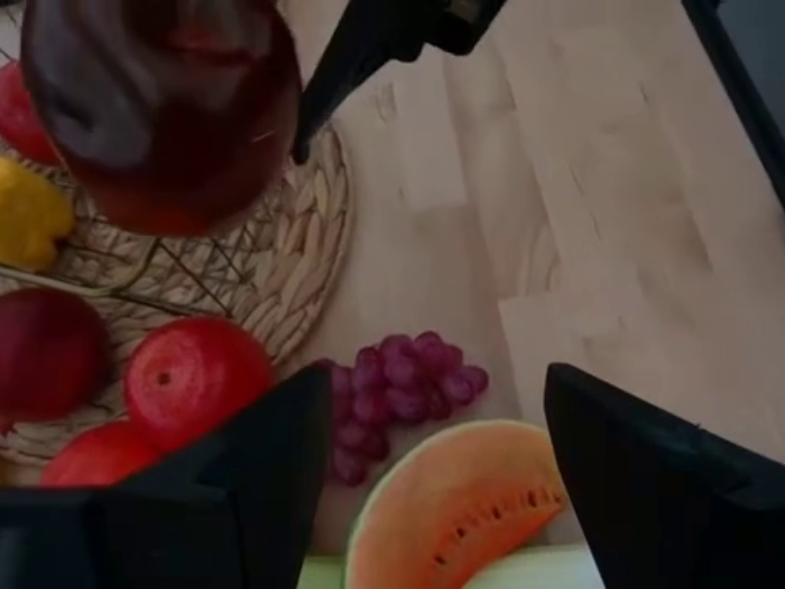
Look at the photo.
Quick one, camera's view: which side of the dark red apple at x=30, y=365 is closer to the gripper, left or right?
Right
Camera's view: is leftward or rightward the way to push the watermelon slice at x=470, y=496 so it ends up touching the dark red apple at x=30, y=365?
Leftward
